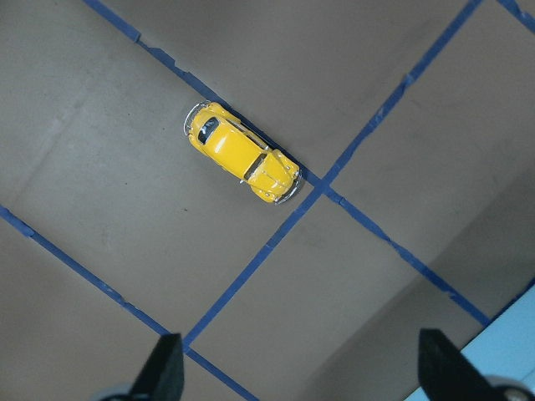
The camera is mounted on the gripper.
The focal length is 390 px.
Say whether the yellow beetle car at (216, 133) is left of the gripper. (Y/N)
Y
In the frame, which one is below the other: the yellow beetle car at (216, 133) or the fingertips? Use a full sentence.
In the frame, the fingertips are below the yellow beetle car at (216, 133).
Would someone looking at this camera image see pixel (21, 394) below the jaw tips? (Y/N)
Y.
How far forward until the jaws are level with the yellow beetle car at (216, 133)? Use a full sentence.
The axial distance from the jaws to the yellow beetle car at (216, 133) is 205 mm.
